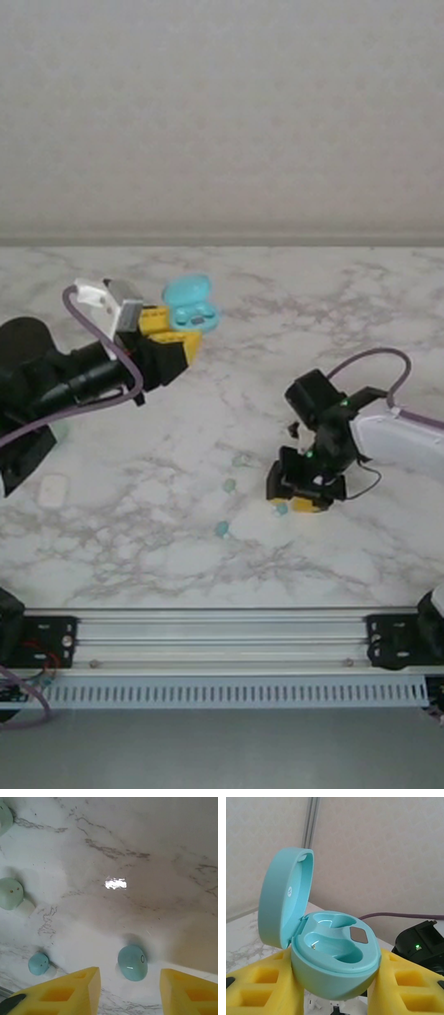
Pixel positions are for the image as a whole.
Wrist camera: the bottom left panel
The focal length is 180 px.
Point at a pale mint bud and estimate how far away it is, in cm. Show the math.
Location: (8, 893)
Edges: (8, 877), (8, 910)
Size in pixels = 910 − 877 = 33 px
Real size ≈ 2.1 cm
Depth = focal length × real size / size in pixels = 180 × 2.1 / 33 = 11.5 cm
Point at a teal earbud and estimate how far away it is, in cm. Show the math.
Location: (132, 962)
Edges: (127, 945), (138, 981)
Size in pixels = √((138 − 127)² + (981 − 945)²) = 38 px
Real size ≈ 2.0 cm
Depth = focal length × real size / size in pixels = 180 × 2.0 / 38 = 9.5 cm
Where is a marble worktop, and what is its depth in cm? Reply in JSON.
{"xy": [188, 865], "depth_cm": 6.7}
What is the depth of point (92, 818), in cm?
7.2
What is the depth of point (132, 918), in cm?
9.3
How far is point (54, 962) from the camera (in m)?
0.156
